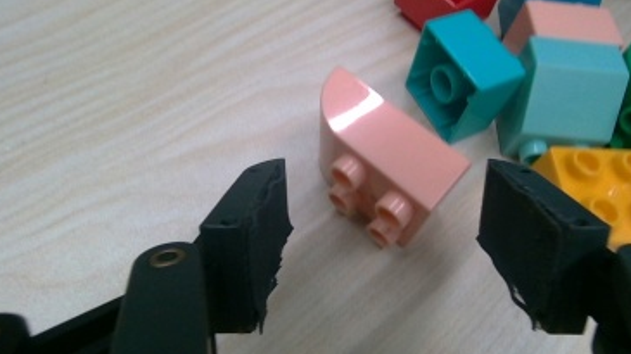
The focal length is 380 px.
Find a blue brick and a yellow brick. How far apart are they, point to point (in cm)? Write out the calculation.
Blue brick: at (465, 76), depth ≈ 11.6 cm
Yellow brick: at (602, 175), depth ≈ 11.4 cm
Difference in the image plane ≈ 5.1 cm
Depth difference = 11.6 - 11.4 = 0.2 cm
Total distance = √(difference in the image plane² + depth difference²) = √(5.1² + 0.2²) = 5.1 cm
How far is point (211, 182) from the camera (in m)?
0.12
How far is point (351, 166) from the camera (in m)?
0.10
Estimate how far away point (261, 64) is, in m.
0.15
